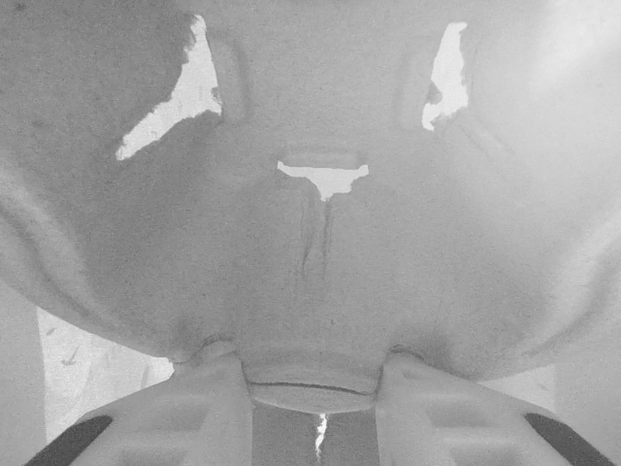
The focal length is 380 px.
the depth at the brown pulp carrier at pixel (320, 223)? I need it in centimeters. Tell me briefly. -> Maybe 9.6 cm.
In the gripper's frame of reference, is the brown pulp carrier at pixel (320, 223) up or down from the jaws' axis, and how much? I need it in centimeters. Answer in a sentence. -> Shift 3.2 cm up to line up.
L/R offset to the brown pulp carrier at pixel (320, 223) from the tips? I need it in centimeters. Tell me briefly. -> About 0.1 cm right, I think.
